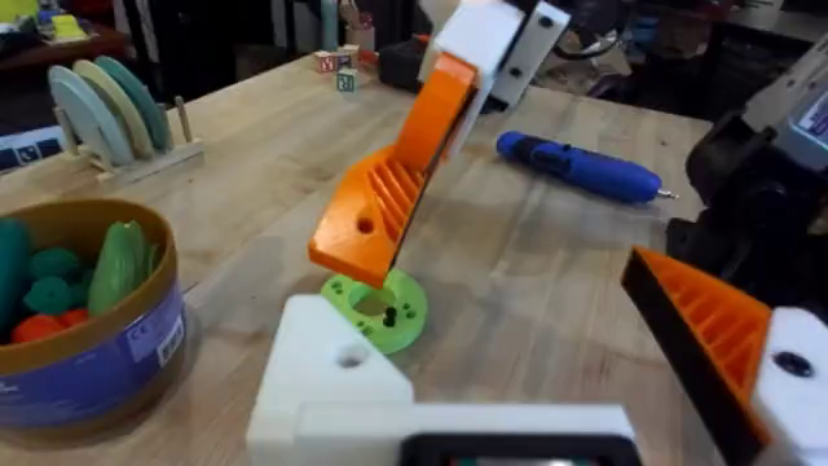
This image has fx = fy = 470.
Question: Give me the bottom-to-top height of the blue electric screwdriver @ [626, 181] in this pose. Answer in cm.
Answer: ~3.9 cm

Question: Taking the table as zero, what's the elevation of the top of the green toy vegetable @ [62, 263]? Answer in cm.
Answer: ~7.8 cm

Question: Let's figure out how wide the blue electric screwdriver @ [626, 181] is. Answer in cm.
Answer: ~4.4 cm

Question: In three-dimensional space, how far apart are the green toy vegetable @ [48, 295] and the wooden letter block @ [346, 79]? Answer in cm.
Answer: ~61.3 cm

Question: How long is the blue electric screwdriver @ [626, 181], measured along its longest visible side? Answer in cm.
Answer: ~23.1 cm

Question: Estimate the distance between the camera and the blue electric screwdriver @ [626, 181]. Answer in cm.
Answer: ~55.6 cm

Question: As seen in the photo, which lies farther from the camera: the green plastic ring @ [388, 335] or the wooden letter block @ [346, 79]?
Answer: the wooden letter block

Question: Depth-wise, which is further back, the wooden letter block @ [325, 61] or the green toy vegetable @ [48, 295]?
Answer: the wooden letter block

